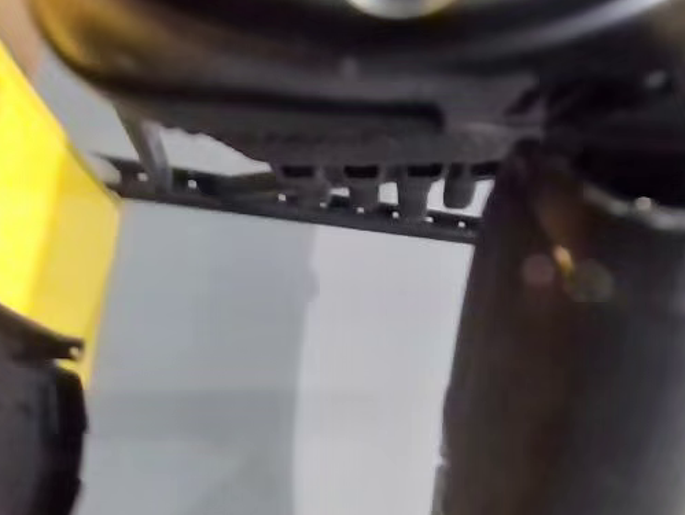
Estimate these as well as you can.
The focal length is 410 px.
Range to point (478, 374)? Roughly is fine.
Depth: 6 centimetres.

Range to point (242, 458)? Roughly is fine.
Depth: 56 centimetres.

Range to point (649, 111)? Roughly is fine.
Depth: 5 centimetres.

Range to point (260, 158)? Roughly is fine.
Depth: 8 centimetres.

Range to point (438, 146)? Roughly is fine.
Depth: 6 centimetres.

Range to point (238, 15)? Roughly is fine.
Depth: 4 centimetres.

